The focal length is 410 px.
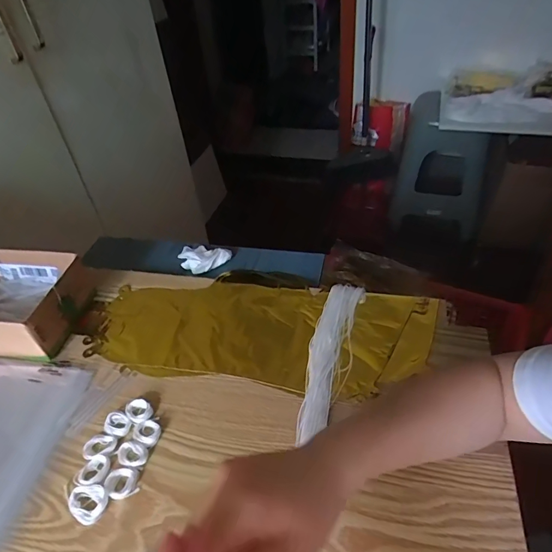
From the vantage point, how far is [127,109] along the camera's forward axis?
1283 mm

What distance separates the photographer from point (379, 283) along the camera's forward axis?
940 millimetres

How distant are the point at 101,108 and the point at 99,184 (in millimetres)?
268

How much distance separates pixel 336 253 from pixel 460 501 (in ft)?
2.491

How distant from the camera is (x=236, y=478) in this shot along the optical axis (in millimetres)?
226

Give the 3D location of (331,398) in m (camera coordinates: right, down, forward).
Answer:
(0.060, 0.131, 0.436)

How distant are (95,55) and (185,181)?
0.480 metres

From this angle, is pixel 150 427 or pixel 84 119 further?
pixel 84 119

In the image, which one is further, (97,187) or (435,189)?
(435,189)

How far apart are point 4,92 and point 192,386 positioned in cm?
68.2

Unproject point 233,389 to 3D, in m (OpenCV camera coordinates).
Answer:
(-0.047, 0.127, 0.457)

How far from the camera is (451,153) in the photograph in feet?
6.447

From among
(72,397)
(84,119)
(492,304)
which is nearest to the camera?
(72,397)

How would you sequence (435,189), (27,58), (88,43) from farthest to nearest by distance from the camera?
(435,189) > (88,43) > (27,58)

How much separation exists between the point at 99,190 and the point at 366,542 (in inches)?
55.20

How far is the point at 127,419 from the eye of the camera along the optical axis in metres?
0.434

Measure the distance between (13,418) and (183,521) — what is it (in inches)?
9.25

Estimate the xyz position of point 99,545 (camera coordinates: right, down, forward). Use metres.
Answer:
(-0.152, 0.232, 0.352)

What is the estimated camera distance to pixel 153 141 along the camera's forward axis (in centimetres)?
140.7

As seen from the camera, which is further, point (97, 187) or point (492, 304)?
point (97, 187)

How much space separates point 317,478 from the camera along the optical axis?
0.799 feet

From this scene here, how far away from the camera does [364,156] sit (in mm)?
2158

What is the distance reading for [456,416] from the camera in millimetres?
330
